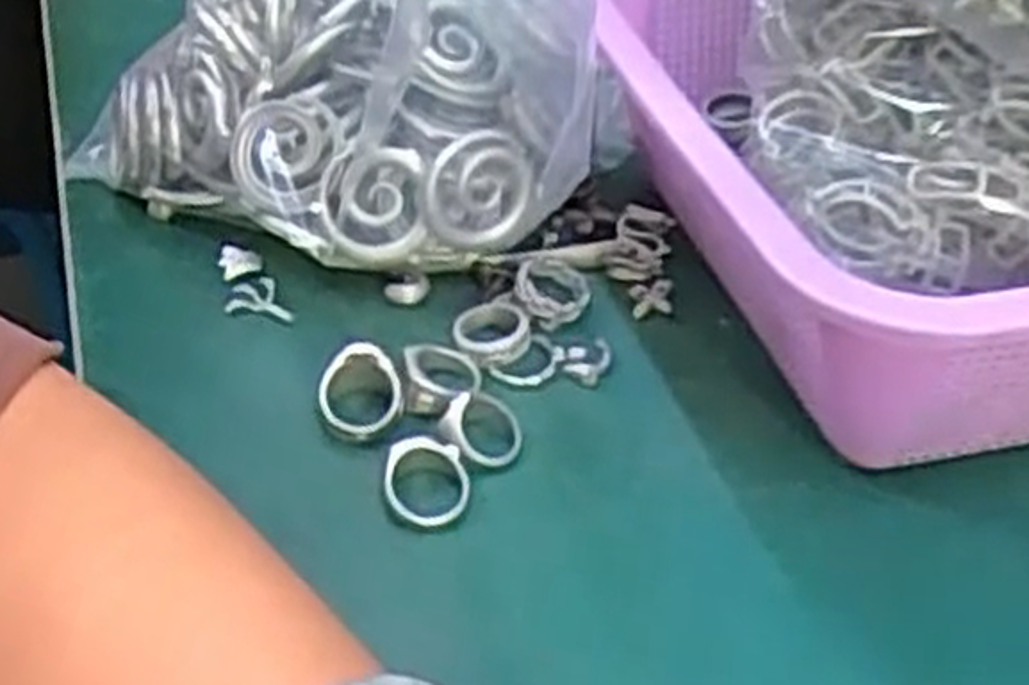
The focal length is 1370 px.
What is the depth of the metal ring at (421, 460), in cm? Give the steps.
Edge pixels: (425, 435), (425, 531)
Actual span ≈ 2.6 cm
Span in the image = 531 - 435 = 96 px
Depth = focal length · actual span / span in the image = 1370 · 2.6 / 96 = 37.1 cm
